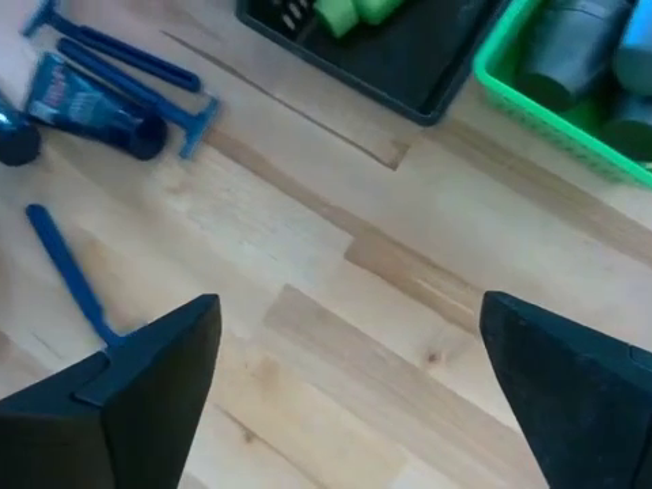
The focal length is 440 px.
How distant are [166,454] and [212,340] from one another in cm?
2.7

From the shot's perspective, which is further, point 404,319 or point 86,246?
point 86,246

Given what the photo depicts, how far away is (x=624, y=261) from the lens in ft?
0.789

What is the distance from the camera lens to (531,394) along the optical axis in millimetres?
97

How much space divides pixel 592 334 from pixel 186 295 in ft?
0.761

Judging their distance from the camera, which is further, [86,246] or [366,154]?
[86,246]

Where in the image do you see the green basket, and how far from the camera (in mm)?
[594, 122], 225 mm

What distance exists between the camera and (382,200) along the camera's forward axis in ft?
0.842

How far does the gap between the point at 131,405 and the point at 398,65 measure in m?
0.236

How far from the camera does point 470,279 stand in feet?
0.823

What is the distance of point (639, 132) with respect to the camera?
7.93 inches

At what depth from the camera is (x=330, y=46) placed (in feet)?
0.841

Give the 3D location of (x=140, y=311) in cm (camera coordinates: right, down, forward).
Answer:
(-11.6, 4.2, 27.6)

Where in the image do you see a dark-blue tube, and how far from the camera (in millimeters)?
(91,106), 255 millimeters

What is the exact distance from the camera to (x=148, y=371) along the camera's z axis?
0.225ft

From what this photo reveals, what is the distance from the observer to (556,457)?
0.294 ft

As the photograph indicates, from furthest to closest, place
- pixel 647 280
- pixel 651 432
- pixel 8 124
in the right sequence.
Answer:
pixel 8 124, pixel 647 280, pixel 651 432

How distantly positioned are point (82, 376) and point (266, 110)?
0.734 feet

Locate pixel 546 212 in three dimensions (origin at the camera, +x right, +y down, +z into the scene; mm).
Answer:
(122, -18, 245)
